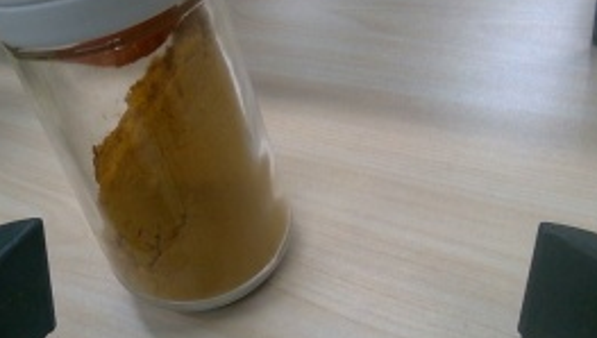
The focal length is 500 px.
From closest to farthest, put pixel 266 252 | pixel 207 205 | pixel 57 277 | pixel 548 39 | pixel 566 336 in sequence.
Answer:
pixel 566 336 < pixel 207 205 < pixel 266 252 < pixel 57 277 < pixel 548 39

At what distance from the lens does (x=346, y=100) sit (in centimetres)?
22.2

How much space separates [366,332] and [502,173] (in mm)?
77

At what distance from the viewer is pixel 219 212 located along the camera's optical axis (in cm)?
12.3

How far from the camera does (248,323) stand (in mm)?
148

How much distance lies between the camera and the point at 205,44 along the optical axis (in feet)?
0.339

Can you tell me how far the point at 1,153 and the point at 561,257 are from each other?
0.810 feet

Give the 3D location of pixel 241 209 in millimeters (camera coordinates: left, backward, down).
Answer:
(15, -129, 11)

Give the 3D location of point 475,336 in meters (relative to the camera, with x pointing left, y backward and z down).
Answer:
(-0.047, -0.137, 0.045)

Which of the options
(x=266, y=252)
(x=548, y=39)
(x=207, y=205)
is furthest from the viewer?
(x=548, y=39)

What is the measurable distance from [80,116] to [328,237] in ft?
0.309

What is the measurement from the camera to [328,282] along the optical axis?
0.155m

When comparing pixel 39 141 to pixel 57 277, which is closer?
pixel 57 277

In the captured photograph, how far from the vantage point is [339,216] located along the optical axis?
17.4cm

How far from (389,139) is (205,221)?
100 mm

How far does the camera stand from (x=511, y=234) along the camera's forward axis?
159 millimetres

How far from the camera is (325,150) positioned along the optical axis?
0.200 meters

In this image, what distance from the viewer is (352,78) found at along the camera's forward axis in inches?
9.22

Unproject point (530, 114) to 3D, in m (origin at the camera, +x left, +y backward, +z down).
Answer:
(-0.086, -0.198, -0.020)

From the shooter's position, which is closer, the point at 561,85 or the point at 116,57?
the point at 116,57

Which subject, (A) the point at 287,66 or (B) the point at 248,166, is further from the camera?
(A) the point at 287,66

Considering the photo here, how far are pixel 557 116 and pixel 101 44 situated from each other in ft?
0.553
